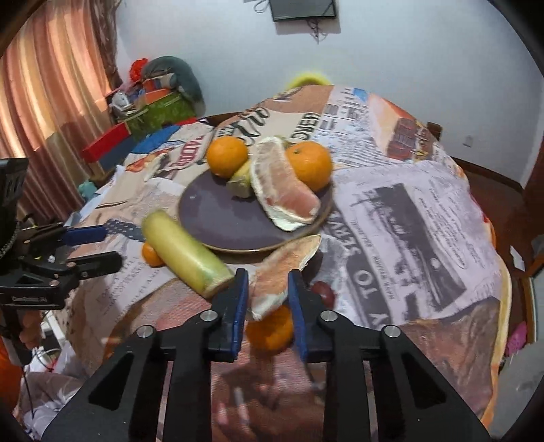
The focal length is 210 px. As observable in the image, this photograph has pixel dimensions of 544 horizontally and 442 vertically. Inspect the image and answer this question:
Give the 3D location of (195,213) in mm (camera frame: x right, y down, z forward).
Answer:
(-88, -16, 252)

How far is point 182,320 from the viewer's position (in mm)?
160

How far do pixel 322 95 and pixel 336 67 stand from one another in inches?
34.77

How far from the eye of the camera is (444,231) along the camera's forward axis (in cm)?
19.3

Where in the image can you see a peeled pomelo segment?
(284, 269)

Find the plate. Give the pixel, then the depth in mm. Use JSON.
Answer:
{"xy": [217, 221], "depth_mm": 245}

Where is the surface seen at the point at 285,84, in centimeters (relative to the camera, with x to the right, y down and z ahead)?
(13.2, -98.5, 122.6)

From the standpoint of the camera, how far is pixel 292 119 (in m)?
0.45

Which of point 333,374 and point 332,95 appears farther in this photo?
point 332,95

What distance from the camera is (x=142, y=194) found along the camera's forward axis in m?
0.31

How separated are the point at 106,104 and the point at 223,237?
1.97 metres

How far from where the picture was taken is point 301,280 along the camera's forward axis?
10.6 cm

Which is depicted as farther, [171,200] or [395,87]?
[395,87]

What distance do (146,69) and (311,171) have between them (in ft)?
6.11

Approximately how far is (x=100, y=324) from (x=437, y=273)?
0.36 m

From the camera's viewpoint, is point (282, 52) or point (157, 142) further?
point (282, 52)

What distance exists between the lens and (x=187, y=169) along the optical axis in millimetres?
330

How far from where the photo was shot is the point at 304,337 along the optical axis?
68 millimetres

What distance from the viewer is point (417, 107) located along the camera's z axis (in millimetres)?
978
